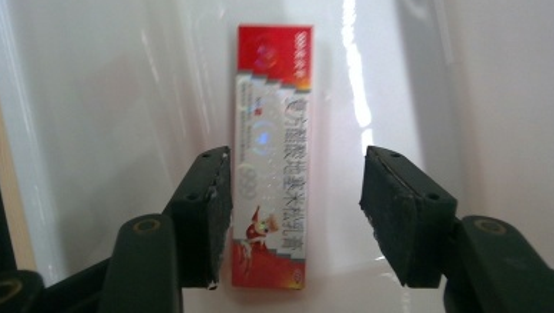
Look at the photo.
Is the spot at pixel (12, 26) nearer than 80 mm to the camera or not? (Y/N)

N

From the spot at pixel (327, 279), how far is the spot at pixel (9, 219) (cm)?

Estimated: 20.8 cm.

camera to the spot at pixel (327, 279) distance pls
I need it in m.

0.198 m or so.

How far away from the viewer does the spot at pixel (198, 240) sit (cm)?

I'd estimate 7.3 cm.

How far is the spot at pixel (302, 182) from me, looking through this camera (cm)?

The camera is 16.4 cm from the spot at pixel (302, 182).

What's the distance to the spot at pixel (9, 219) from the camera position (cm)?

19.7 cm or so.

